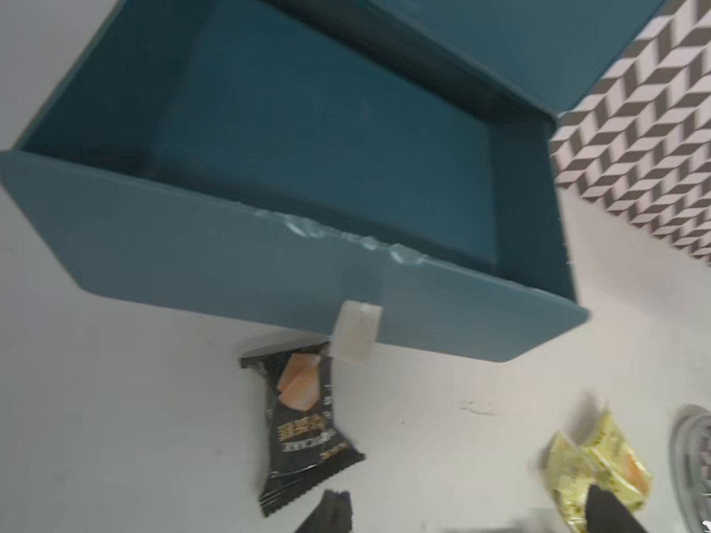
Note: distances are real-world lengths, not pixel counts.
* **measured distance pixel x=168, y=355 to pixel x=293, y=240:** 6.0 inches
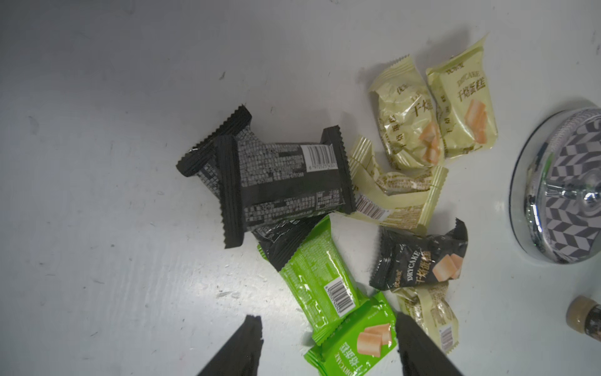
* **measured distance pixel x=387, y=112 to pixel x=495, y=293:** 9.2 inches
